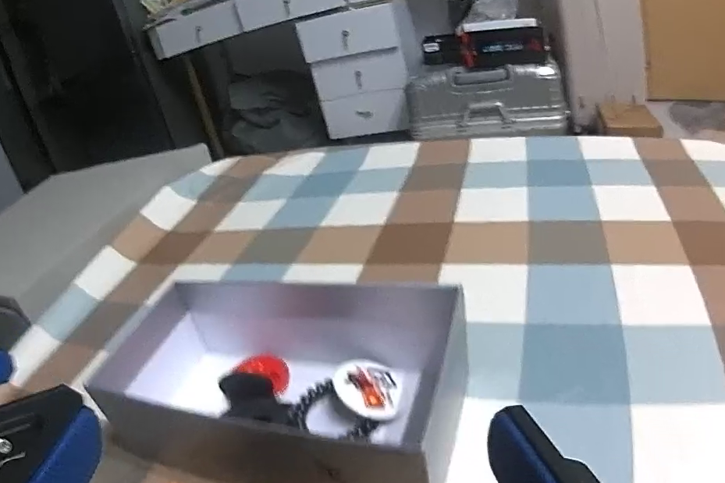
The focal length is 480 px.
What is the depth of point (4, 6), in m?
1.865
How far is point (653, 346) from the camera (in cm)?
22.1
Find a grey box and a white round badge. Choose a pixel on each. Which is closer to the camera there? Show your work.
Grey box: at (156, 386), depth ≈ 28.8 cm
White round badge: at (368, 386), depth ≈ 25.1 cm
Comparison: 25.1 < 28.8
Closer to the camera: white round badge
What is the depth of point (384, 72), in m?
1.546
